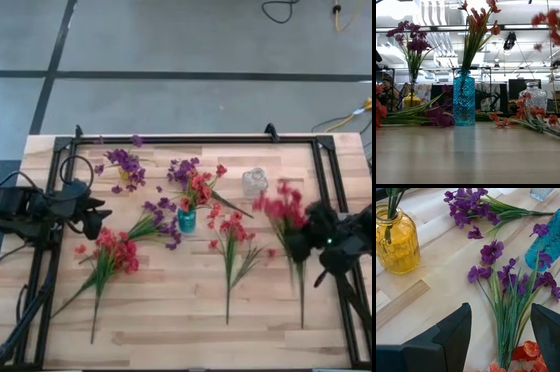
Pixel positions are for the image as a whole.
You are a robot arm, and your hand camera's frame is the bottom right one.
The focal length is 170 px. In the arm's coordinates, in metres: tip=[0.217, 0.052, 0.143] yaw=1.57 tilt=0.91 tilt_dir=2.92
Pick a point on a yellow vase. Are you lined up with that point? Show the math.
Yellow vase: pixel (392, 238)
Where the gripper would land if lowered vertically: (465, 347)
Gap right in the image ≈ -0.112 m
Gap up in the image ≈ 0.111 m
Image right, in the arm's axes = (cos(yaw), sin(yaw)) = (cos(1.57), sin(1.57)) = (0.001, 1.000)
Image up, in the arm's axes = (-sin(yaw), cos(yaw)) = (-1.000, 0.001)
Move = gap right · image right + gap up · image up = -0.112 · (0.001, 1.000) + 0.111 · (-1.000, 0.001) = (-0.111, -0.112) m
New position = tip + move = (0.217, 0.052) + (-0.111, -0.112) = (0.106, -0.060) m
Length of the move = √((-0.111)² + (-0.112)²) = 0.158 m
Lined up (within 0.02 m)? 0.158 ≥ 0.02, so no
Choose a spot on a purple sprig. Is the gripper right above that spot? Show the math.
Purple sprig: pixel (509, 285)
Where the gripper would land if lowered vertically: (465, 347)
Gap right in the image ≈ 0.065 m
Gap up in the image ≈ 0.100 m
Image right, in the arm's axes = (cos(yaw), sin(yaw)) = (cos(1.57), sin(1.57)) = (0.001, 1.000)
Image up, in the arm's axes = (-sin(yaw), cos(yaw)) = (-1.000, 0.001)
Move = gap right · image right + gap up · image up = 0.065 · (0.001, 1.000) + 0.100 · (-1.000, 0.001) = (-0.100, 0.065) m
New position = tip + move = (0.217, 0.052) + (-0.100, 0.065) = (0.117, 0.117) m
Length of the move = √((-0.100)² + 0.065²) = 0.119 m
Lined up (within 0.02 m)? 0.119 ≥ 0.02, so no
